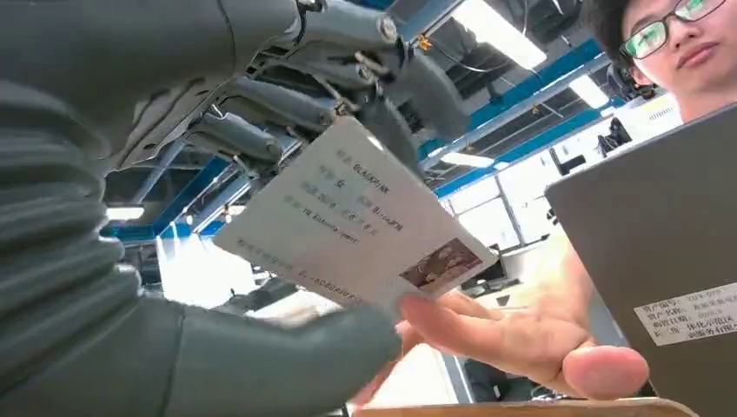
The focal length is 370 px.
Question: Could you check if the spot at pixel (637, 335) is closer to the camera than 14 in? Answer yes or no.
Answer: yes

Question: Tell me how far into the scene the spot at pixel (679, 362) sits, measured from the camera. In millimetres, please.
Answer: It's about 223 mm away.

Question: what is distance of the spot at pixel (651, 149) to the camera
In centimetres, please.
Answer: Roughly 19.5 cm from the viewpoint.

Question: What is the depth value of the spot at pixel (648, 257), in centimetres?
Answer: Its depth is about 21.2 cm.

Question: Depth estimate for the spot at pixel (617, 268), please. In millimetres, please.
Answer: It's about 222 mm away.

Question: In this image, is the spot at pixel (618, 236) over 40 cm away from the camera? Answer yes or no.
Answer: no

